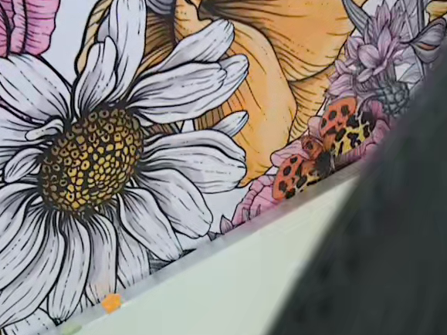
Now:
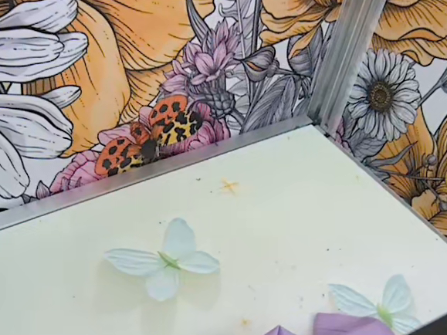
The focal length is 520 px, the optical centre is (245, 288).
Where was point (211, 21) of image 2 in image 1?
[369, 8]
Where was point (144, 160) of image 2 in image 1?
[320, 175]
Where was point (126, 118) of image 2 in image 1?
[295, 134]
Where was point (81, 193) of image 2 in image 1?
[262, 220]
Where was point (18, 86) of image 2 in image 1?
[191, 123]
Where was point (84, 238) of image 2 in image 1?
[271, 260]
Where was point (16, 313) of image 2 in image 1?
out of view
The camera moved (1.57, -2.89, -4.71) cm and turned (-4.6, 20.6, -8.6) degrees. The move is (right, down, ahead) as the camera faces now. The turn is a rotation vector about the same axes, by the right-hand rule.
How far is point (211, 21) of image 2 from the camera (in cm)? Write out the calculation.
Match in image 1: (369, 8)
Lens distortion: small, but non-square pixels can throw off triangulation
Depth ≈ 58.7 cm
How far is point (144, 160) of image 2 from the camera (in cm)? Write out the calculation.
Match in image 1: (320, 175)
Lens distortion: small, but non-square pixels can throw off triangulation
Depth ≈ 66.5 cm
